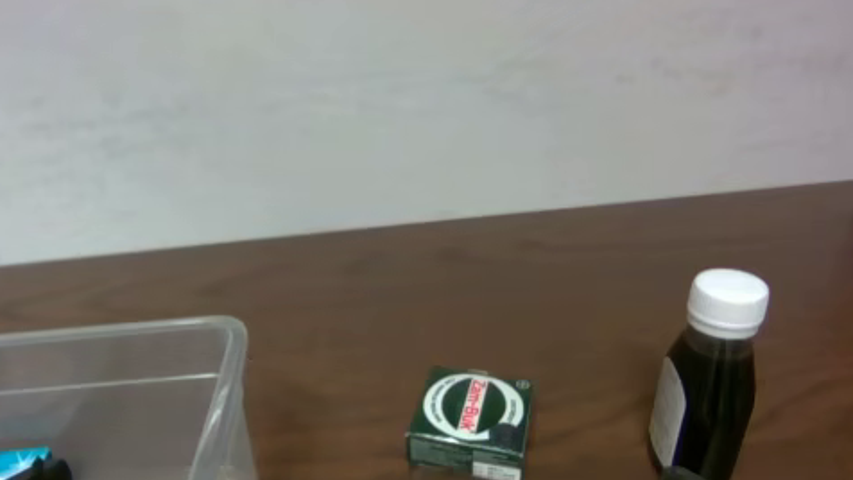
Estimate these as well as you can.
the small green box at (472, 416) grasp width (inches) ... 2.3
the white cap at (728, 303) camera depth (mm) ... 247
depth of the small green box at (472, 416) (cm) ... 32.0
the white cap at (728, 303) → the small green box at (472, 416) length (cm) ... 13.6
